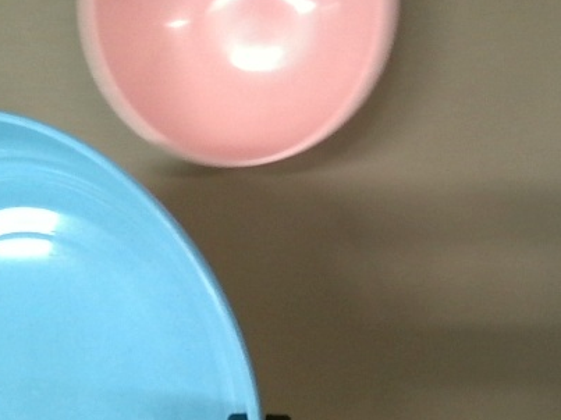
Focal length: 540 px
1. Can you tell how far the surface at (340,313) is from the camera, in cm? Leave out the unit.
30.5
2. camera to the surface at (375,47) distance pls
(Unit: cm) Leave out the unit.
23.8
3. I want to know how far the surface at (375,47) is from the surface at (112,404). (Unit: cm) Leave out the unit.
18.1
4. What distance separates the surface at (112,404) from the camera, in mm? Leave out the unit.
196
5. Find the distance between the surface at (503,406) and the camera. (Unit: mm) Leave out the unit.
297
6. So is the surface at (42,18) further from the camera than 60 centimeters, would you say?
nope
